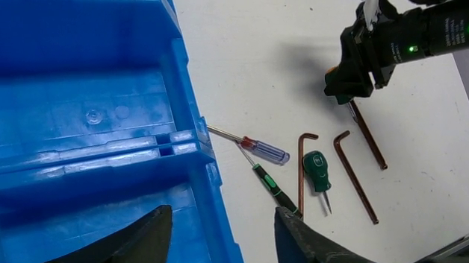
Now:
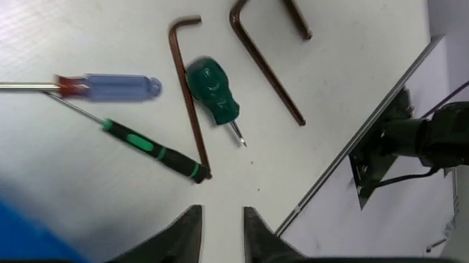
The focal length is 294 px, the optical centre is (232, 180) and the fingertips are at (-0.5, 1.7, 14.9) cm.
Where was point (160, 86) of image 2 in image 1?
[289, 158]
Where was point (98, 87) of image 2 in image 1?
[259, 147]
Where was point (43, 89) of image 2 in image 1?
[236, 139]
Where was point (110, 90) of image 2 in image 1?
[264, 150]
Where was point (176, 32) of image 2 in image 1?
[303, 138]
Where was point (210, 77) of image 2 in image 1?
[318, 160]
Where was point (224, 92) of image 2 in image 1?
[324, 170]
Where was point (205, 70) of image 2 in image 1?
[315, 155]
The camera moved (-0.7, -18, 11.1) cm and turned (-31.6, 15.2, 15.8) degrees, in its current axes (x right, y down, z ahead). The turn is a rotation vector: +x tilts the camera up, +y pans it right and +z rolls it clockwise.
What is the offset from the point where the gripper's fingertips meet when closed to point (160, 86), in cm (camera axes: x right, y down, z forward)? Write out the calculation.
Same point in image 1: (289, 158)
Lens distortion: small
Corrected for the turn = (289, 158) rotated by (31.6, -15.2, -15.8) degrees = (177, -37)
Disparity in y = -37 - 86 = -123 px
Pixels from centre = -37 - 180 = -217 px
Depth = (focal length * move down - pixels from centre * move ahead) / disparity = (294 * (-18) - (-217) * 11.1) / (-123) = (-5292 - (-2408.7)) / (-123) = -2883.3 / (-123) = 23.4 cm
Right of the camera = (x - centre x) * depth / focal length = (160 - 232) * 23.4 / 294 = -5.7 cm
Down from the camera = (y - centre y) * depth / focal length = (86 - 180) * 23.4 / 294 = -7.5 cm
Offset = (right, down, depth) - fingertips = (-5.7, -7.5, 23.4) - (-0.5, 1.7, 14.9) = (-5.2, -9.2, 8.5) cm
Between the fingers? no
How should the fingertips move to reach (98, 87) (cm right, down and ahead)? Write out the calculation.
Same point in image 1: (259, 147)
Lens distortion: small
Corrected for the turn = (259, 147) rotated by (31.6, -15.2, -15.8) degrees = (135, -47)
Disparity in y = -47 - 87 = -134 px
Pixels from centre = -47 - 180 = -227 px
Depth = (focal length * move down - pixels from centre * move ahead) / disparity = (294 * (-18) - (-227) * 11.1) / (-134) = (-5292 - (-2519.7)) / (-134) = -2772.3 / (-134) = 20.7 cm
Right of the camera ~ -9.6 cm
Down from the camera ~ -6.6 cm
Offset = (right, down, depth) - fingertips = (-9.6, -6.6, 20.7) - (-0.5, 1.7, 14.9) = (-9.1, -8.3, 5.8) cm
Between the fingers? no
